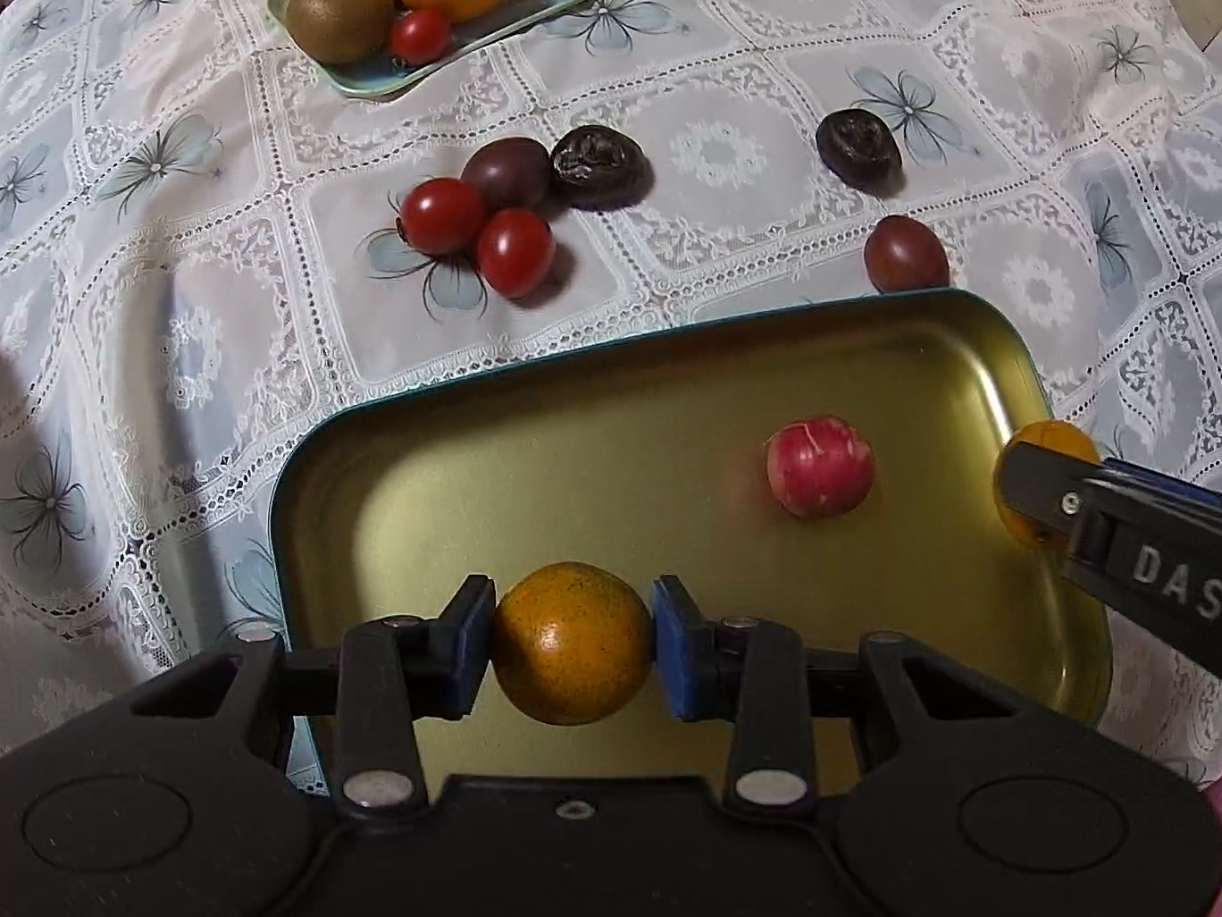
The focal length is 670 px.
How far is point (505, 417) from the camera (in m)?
0.241
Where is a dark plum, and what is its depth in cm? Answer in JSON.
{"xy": [507, 172], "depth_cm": 26.3}
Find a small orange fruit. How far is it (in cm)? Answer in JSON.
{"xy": [571, 641], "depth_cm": 12.5}
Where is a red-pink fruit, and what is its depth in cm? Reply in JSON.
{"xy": [819, 466], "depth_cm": 21.4}
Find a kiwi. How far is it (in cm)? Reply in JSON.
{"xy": [338, 14], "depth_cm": 28.0}
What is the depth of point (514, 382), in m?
0.228
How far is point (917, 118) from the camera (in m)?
0.313
